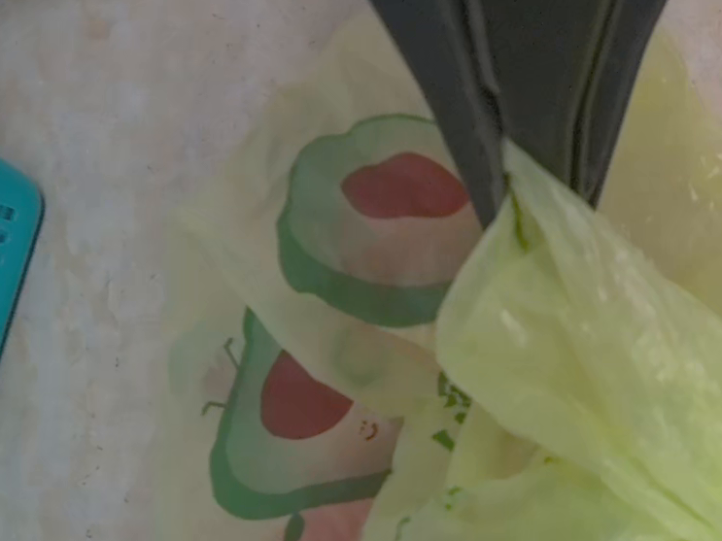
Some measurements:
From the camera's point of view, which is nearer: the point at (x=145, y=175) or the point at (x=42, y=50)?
the point at (x=145, y=175)

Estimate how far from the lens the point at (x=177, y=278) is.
about 33.5 cm

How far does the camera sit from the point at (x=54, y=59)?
about 41.9 cm

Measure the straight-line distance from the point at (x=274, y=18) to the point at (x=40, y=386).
about 19.5 cm

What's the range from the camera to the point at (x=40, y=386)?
about 37.2 cm

